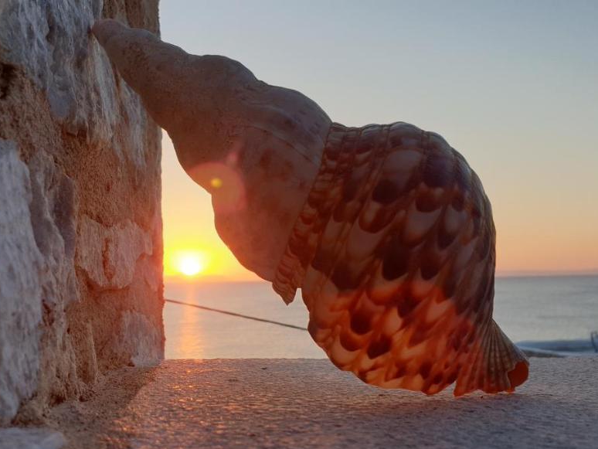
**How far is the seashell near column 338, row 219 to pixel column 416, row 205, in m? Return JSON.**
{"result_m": 0.035}

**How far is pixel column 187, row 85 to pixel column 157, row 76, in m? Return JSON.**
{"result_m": 0.022}

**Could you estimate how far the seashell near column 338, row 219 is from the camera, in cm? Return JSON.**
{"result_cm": 38.5}

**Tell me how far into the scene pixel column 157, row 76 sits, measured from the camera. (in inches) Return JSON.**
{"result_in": 17.9}

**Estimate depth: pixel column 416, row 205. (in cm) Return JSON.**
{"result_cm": 37.5}

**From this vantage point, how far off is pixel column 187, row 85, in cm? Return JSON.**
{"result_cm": 44.1}

